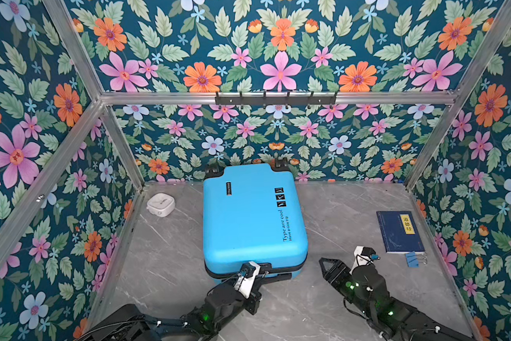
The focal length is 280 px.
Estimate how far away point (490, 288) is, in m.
0.844
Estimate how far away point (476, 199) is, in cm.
89.6
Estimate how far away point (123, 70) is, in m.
0.883
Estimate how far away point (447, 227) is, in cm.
103.0
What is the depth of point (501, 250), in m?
0.804
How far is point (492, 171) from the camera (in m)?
0.835
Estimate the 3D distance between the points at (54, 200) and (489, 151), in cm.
125.6
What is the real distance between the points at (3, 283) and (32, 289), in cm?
8.8
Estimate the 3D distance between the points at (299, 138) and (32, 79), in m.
0.816
